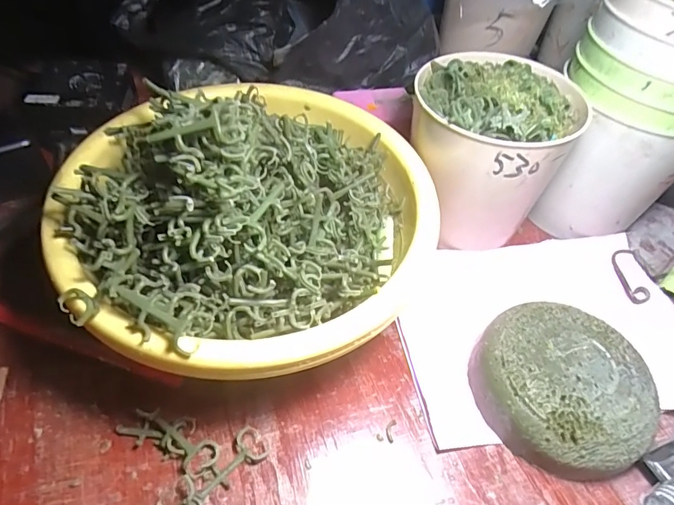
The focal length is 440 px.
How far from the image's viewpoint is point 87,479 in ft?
0.789

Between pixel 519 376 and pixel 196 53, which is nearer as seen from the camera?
pixel 519 376

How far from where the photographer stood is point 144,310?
0.653 ft

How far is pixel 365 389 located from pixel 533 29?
392 millimetres

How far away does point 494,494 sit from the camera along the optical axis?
0.250 m

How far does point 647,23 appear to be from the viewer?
254mm

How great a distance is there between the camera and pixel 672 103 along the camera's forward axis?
269 millimetres

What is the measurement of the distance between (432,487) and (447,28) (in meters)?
0.429

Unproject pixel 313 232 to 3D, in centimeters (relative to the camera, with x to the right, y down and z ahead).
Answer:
(-1.3, -1.2, 25.7)

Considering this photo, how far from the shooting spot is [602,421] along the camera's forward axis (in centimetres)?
24.5

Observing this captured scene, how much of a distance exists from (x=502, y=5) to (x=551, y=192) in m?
0.194

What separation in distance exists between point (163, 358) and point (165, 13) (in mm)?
354

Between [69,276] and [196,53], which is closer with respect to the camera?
[69,276]

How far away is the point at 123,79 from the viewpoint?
0.412m

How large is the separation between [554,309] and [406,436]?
0.421 ft

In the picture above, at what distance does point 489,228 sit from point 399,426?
0.158m

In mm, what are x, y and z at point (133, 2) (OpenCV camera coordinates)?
(-187, -230, 404)

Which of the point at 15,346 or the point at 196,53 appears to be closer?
the point at 15,346

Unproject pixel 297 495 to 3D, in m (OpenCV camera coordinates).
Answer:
(-0.021, 0.134, 0.242)

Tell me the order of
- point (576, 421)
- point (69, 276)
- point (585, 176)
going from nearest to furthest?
1. point (69, 276)
2. point (576, 421)
3. point (585, 176)

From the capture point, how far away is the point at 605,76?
288 millimetres

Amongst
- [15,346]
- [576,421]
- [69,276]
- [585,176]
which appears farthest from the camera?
[585,176]

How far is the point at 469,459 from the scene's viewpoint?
261 mm
